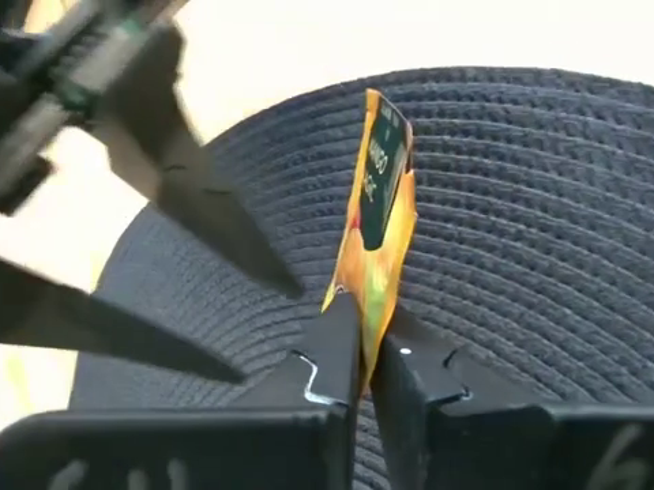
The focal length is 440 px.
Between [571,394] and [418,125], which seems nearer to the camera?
[571,394]

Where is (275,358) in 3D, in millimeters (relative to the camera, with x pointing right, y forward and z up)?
(-19, 165, -42)

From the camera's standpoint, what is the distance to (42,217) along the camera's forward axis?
0.282 m

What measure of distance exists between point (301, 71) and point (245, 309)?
92 millimetres

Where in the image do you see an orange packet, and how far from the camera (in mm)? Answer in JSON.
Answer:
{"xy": [379, 225], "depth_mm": 92}

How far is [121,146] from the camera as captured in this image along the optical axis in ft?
0.373

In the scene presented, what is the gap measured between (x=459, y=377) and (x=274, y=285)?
0.073 m

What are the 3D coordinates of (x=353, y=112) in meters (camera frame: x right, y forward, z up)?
(0.009, 0.146, 0.044)

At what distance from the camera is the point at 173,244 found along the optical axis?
0.201 m

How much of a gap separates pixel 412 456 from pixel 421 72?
0.107 m

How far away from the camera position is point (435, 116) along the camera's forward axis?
0.429ft

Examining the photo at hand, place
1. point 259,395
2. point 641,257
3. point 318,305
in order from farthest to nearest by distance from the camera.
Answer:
point 318,305 > point 641,257 > point 259,395

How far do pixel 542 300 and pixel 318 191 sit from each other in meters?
0.079

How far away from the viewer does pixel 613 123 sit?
105mm

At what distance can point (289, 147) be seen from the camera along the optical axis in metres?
0.161

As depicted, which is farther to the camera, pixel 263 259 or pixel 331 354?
pixel 263 259

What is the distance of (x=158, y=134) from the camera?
0.365 ft

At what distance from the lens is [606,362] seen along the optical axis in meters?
0.106
